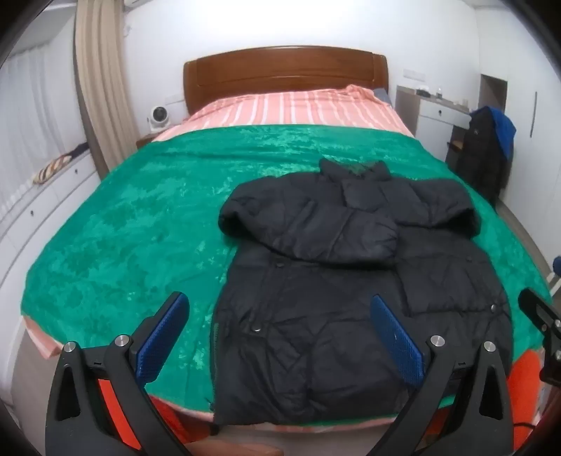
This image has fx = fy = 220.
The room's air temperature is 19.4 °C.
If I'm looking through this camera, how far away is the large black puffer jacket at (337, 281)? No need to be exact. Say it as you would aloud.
thirty-two centimetres

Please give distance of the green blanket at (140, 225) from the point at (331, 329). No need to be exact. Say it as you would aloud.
fifty-two centimetres

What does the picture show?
A black puffer jacket lies spread out on a green-covered bed in a bedroom, with gripper fingers with blue pads in the foreground.

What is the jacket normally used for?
It is worn to keep a person warm in cold weather.

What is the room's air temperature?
19.4 °C

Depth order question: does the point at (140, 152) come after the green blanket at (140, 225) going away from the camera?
yes

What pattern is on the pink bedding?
Light stripes

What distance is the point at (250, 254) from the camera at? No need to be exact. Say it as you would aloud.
thirty-eight centimetres

